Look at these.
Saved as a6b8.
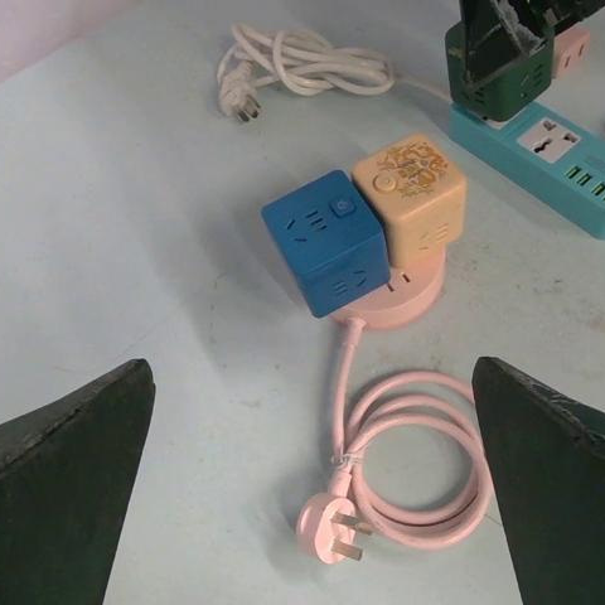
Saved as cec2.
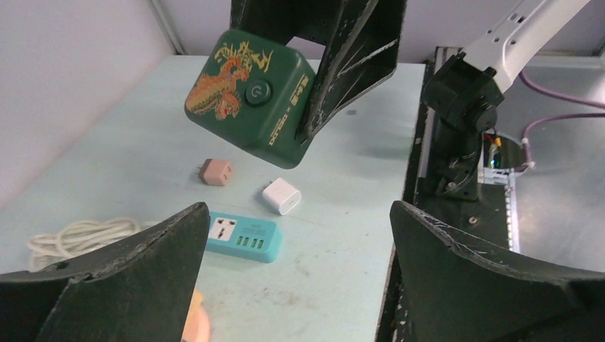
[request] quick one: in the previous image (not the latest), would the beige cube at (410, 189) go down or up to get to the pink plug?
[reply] Down.
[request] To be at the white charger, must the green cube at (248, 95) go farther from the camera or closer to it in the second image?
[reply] Farther.
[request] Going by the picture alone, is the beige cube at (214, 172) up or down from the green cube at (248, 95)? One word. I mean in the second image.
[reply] Down.
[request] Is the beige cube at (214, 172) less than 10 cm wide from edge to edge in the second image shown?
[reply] Yes.
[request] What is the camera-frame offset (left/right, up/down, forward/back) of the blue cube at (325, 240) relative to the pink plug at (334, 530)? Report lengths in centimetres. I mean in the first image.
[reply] Left 0.5 cm, then up 16.5 cm, then forward 1.4 cm.
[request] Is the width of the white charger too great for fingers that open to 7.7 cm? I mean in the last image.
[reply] No.
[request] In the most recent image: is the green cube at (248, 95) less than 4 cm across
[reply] No.
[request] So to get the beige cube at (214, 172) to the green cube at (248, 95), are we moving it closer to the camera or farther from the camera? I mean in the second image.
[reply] Closer.
